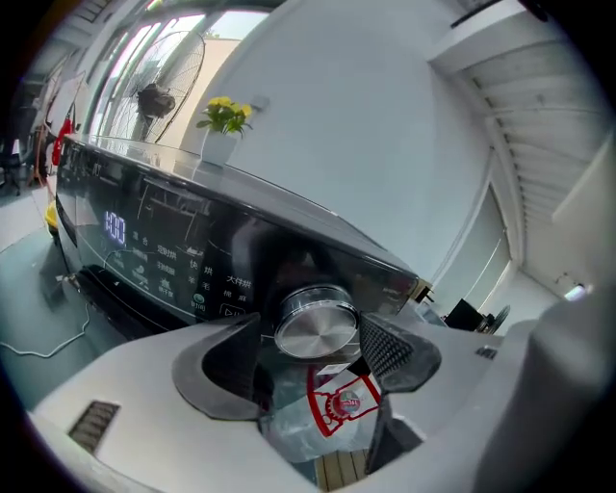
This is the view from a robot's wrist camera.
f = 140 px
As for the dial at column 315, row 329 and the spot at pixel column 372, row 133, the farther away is the spot at pixel column 372, row 133.
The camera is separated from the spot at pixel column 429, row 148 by 76 centimeters.
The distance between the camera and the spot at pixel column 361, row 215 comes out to 89 centimeters.
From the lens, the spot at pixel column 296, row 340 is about 10 centimeters away.
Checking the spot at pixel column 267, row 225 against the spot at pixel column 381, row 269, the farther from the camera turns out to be the spot at pixel column 381, row 269.
